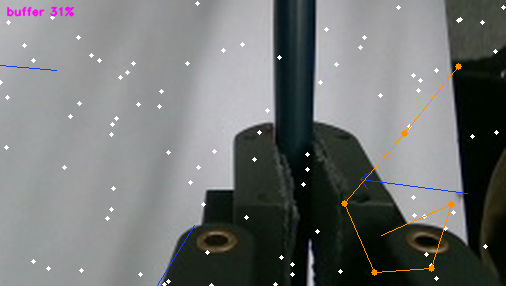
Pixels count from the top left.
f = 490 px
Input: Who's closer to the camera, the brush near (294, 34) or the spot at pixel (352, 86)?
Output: brush near (294, 34)
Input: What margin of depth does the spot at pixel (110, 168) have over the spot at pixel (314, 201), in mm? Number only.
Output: 98
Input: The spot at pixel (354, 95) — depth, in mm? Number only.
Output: 217
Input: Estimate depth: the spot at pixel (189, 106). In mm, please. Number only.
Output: 208
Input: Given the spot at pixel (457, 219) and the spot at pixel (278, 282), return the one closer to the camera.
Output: spot at pixel (278, 282)
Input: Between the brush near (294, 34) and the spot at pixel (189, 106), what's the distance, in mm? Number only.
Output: 121
